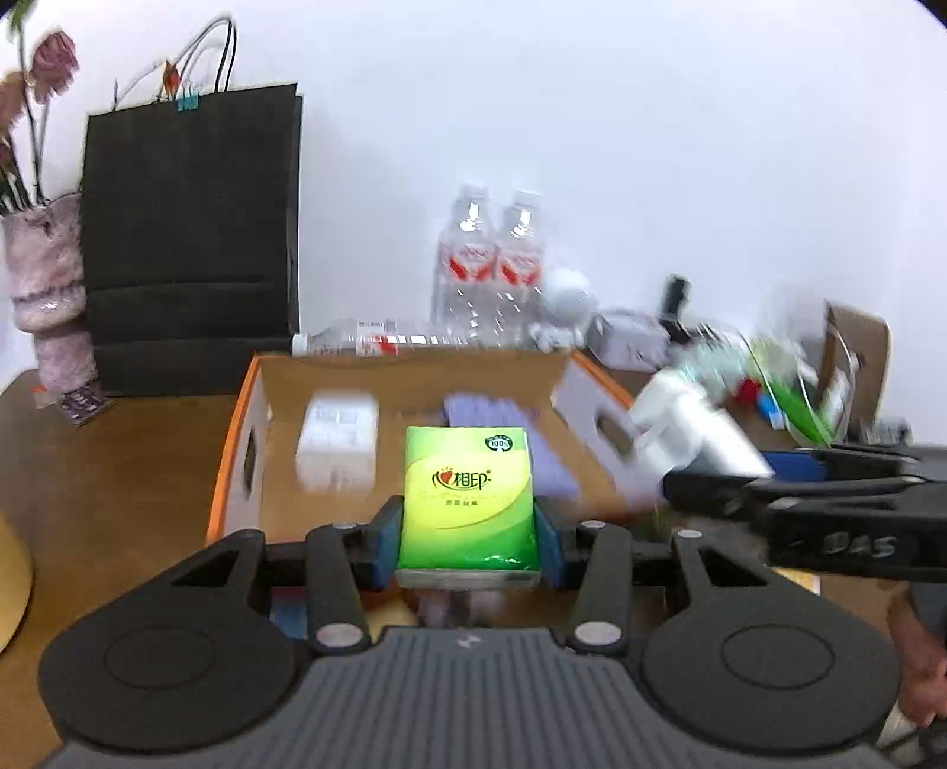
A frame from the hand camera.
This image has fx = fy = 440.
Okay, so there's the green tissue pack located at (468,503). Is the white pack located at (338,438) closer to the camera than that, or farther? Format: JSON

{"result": "farther"}

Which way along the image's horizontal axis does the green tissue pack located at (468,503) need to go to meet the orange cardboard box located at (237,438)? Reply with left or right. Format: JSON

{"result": "left"}

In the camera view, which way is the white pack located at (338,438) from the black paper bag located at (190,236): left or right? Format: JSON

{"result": "right"}

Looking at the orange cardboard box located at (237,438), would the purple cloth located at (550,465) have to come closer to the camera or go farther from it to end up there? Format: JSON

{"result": "closer"}

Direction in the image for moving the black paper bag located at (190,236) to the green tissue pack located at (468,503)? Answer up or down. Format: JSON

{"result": "down"}

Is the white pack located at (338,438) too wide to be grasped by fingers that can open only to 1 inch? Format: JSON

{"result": true}

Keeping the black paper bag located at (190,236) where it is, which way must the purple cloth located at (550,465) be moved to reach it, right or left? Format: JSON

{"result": "left"}

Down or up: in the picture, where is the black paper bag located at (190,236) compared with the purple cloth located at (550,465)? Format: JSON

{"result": "up"}

